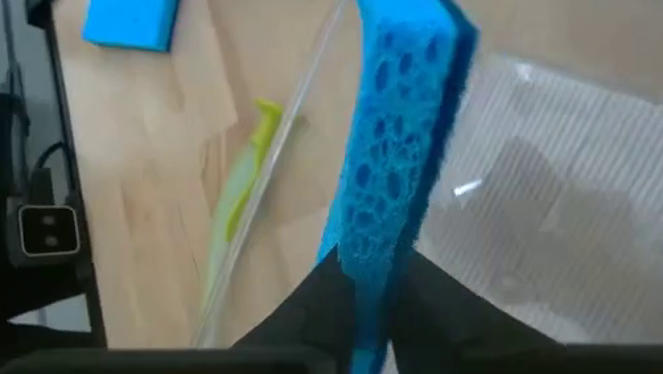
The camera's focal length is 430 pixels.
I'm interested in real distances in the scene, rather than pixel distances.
- the point at (x=178, y=58) / the point at (x=606, y=325) distance: 322 mm
- the point at (x=238, y=81) camera range: 299 mm
- the point at (x=145, y=296) depth from viewpoint: 336 mm
- the point at (x=178, y=58) to the point at (x=606, y=325) depth separation: 153 mm
- the point at (x=383, y=79) distance from viewpoint: 65 mm
- the point at (x=391, y=331) distance from lens: 91 mm
